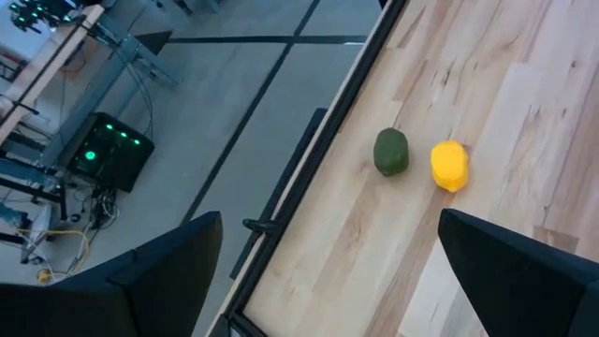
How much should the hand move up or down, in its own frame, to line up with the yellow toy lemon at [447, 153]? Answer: down by 58 mm
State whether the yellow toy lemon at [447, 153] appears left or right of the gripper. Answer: right
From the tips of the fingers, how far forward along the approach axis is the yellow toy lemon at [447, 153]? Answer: 285 mm
